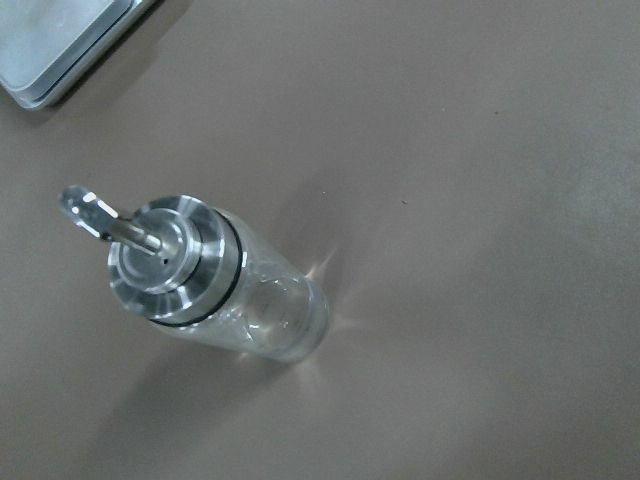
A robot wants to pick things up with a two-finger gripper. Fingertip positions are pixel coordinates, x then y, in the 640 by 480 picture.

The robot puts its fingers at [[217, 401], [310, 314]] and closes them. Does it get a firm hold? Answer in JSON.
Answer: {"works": false, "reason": "misses"}

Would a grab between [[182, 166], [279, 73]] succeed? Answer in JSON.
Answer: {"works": false, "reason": "misses"}

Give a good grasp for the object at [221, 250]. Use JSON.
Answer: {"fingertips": [[76, 263], [178, 172]]}

